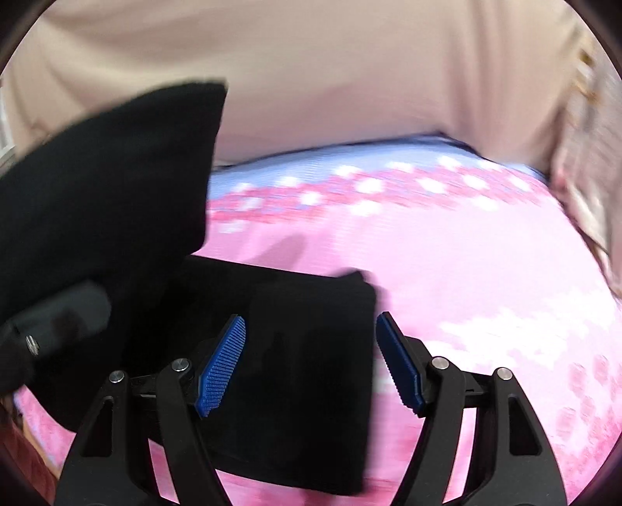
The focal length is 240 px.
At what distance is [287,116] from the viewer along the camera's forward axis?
333 mm

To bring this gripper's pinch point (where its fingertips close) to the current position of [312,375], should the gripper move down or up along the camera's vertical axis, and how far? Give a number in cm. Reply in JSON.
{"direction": "down", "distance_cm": 5.8}

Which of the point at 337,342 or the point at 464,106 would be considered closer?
the point at 337,342

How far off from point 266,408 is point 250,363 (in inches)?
1.66

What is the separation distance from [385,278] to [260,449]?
0.20 metres

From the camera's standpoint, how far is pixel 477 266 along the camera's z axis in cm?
22.3

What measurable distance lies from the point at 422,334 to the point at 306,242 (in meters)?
0.17

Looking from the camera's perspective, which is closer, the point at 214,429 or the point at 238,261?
the point at 214,429

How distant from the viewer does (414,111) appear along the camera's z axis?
0.32m

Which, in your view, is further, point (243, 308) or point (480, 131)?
point (480, 131)

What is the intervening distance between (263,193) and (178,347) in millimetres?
280

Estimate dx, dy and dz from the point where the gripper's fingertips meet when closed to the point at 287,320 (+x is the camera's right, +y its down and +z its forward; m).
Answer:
(-0.020, 0.021, 0.078)

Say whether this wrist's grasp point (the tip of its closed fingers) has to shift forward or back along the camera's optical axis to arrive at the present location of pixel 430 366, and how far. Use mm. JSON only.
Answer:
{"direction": "back", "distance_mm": 59}

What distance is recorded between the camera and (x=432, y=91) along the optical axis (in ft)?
0.91

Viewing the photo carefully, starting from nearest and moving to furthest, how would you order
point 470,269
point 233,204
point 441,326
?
point 441,326, point 470,269, point 233,204

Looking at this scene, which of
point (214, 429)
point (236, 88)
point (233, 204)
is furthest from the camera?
point (233, 204)

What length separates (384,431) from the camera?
139 mm

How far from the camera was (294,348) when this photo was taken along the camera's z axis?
0.19m

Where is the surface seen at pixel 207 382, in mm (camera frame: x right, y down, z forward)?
(-35, 43, 69)

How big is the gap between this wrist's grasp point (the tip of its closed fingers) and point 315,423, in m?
0.09

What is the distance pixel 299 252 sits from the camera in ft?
0.94

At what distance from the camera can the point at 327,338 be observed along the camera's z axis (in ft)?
0.63

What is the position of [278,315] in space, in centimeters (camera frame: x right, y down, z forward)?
(-2.7, 5.4, 21.3)

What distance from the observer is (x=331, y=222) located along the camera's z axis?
31.0 centimetres

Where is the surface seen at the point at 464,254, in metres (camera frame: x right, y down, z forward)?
(0.180, -0.001, 0.237)

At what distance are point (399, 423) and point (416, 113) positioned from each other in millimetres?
425

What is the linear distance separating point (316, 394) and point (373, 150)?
1.358ft
